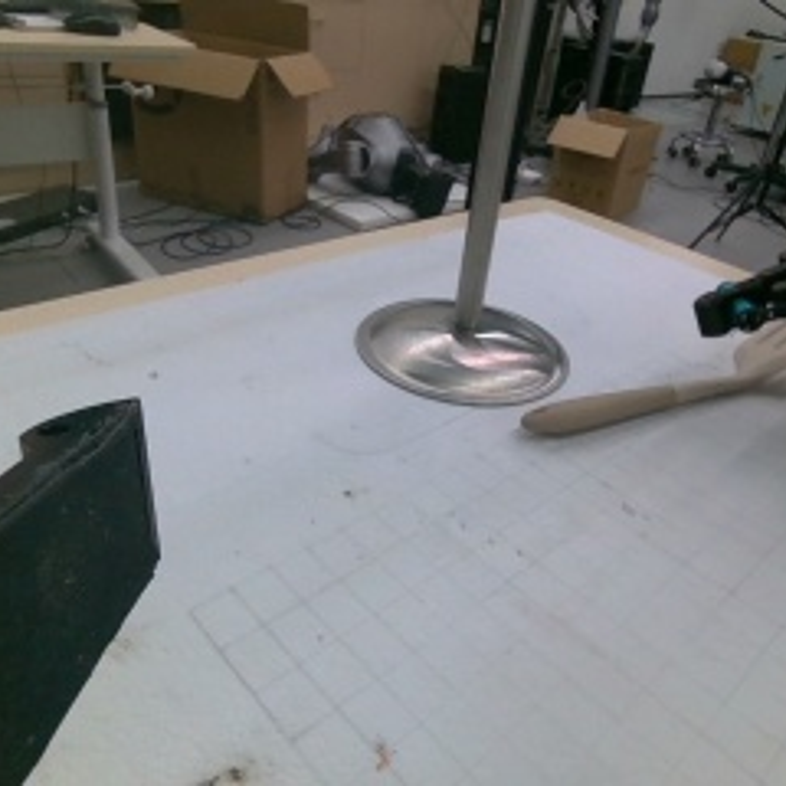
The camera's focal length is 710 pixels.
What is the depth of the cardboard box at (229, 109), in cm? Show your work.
True size ≈ 55.9 cm
Edge pixels: (135, 109), (306, 109)
Apparent size = 306 - 135 = 171 px
Depth = focal length · true size / apparent size = 710 · 55.9 / 171 = 232.1 cm
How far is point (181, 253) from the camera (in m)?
2.14
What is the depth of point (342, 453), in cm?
38.6
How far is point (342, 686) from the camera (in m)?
0.27
